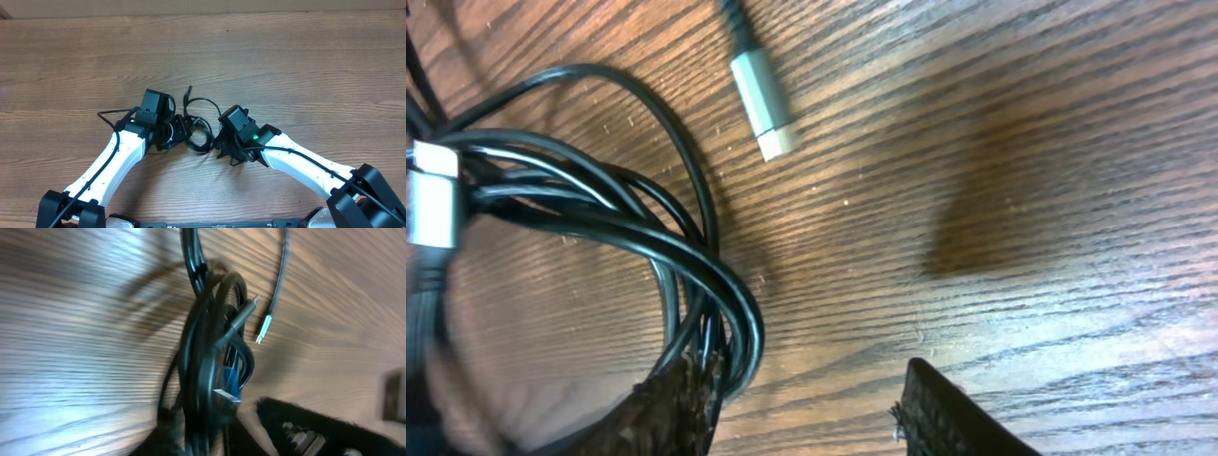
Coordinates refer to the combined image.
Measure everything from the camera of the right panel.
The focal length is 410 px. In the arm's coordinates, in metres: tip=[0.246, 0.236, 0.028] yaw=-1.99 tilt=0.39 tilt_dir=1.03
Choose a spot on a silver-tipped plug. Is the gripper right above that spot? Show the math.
Silver-tipped plug: at (759, 108)
Going straight down, the gripper lands at: (855, 294)
Error right in the image ≈ -0.030 m
Error up in the image ≈ 0.055 m
Image right, in the arm's axes = (cos(yaw), sin(yaw)) = (cos(-1.99), sin(-1.99)) = (-0.407, -0.913)
Image up, in the arm's axes = (-sin(yaw), cos(yaw)) = (0.913, -0.407)
Move = error right · image right + error up · image up = -0.030 · (-0.407, -0.913) + 0.055 · (0.913, -0.407) = (0.062, 0.005) m
Target = tip + move = (0.246, 0.236) + (0.062, 0.005) = (0.308, 0.241) m
Length of the move = √(0.062² + 0.005²) = 0.062 m
Lined up (within 0.02 m)? 0.062 ≥ 0.02, so no
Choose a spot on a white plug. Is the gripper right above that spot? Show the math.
White plug: at (429, 190)
Going straight down, the gripper lands at: (855, 294)
Error right in the image ≈ -0.106 m
Error up in the image ≈ 0.035 m
Image right, in the arm's axes = (cos(yaw), sin(yaw)) = (cos(-1.99), sin(-1.99)) = (-0.407, -0.913)
Image up, in the arm's axes = (-sin(yaw), cos(yaw)) = (0.913, -0.407)
Move = error right · image right + error up · image up = -0.106 · (-0.407, -0.913) + 0.035 · (0.913, -0.407) = (0.075, 0.083) m
Target = tip + move = (0.246, 0.236) + (0.075, 0.083) = (0.321, 0.319) m
Length of the move = √(0.075² + 0.083²) = 0.112 m
Lined up (within 0.02 m)? 0.112 ≥ 0.02, so no
